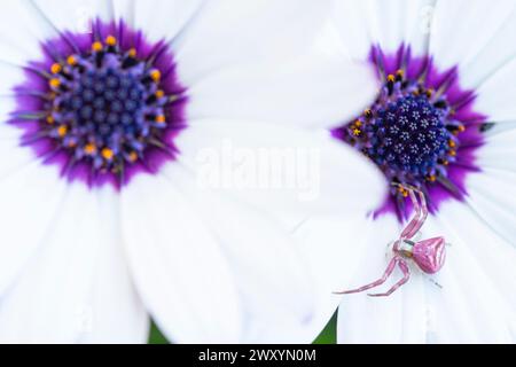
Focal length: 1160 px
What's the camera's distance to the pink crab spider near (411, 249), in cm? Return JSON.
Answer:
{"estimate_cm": 14.6}
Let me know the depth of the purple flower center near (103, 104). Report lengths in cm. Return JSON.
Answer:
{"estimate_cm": 13.5}
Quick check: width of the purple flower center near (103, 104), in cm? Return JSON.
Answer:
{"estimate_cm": 2.0}
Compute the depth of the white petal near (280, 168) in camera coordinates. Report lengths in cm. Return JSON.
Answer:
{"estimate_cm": 13.1}
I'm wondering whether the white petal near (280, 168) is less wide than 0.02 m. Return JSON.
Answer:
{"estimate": true}
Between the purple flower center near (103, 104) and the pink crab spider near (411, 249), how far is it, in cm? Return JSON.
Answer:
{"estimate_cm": 4.2}
